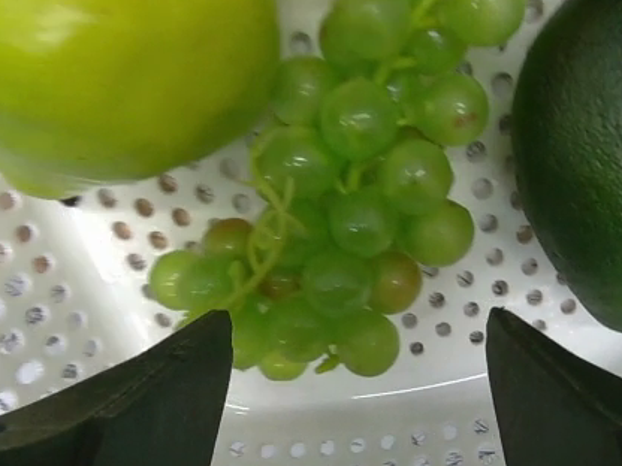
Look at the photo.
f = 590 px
<question>If a plan requires the yellow-green fruit at (88,26) to be right of the gripper in the camera view, is that requirement met?
A. yes
B. no</question>
<answer>B.</answer>
<question>If this photo were flipped vertically, would the yellow-green fruit at (88,26) appear on the right or left side of the gripper?
A. left
B. right</question>
<answer>A.</answer>
